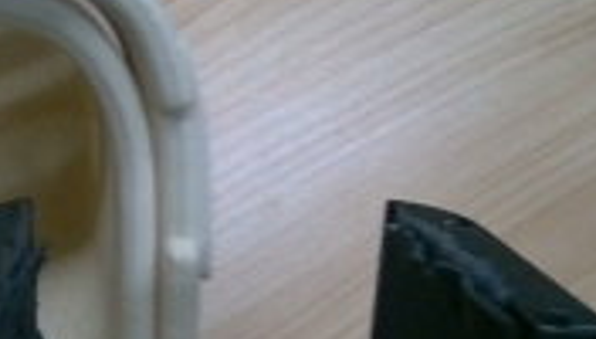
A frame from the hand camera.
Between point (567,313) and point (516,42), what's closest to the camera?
point (567,313)

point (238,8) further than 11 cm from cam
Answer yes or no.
yes

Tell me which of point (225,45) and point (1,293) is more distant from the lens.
point (225,45)

